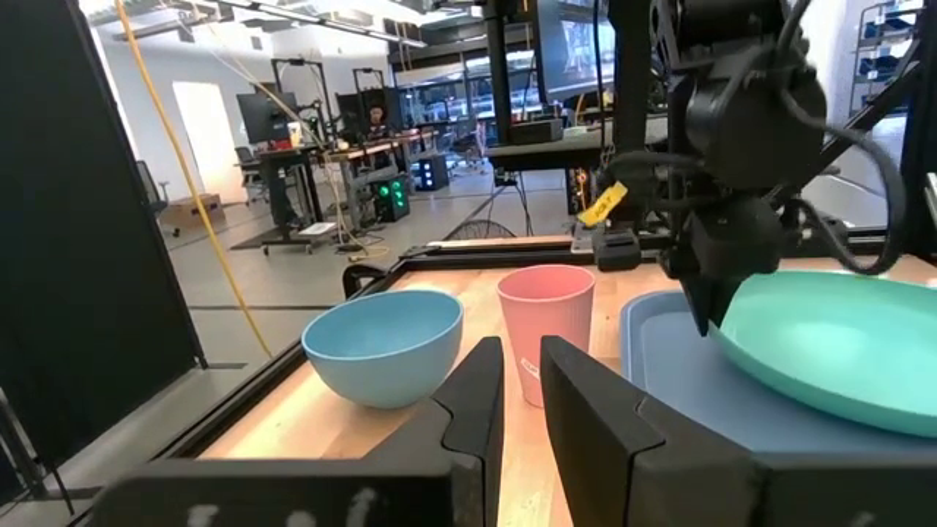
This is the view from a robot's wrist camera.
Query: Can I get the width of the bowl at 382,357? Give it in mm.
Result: 144 mm wide.
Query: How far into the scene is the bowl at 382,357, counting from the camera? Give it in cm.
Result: That's 39.5 cm.
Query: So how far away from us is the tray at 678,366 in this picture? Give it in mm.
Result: It's 449 mm away.
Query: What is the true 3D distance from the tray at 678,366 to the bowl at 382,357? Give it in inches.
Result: Approximately 10.9 in.
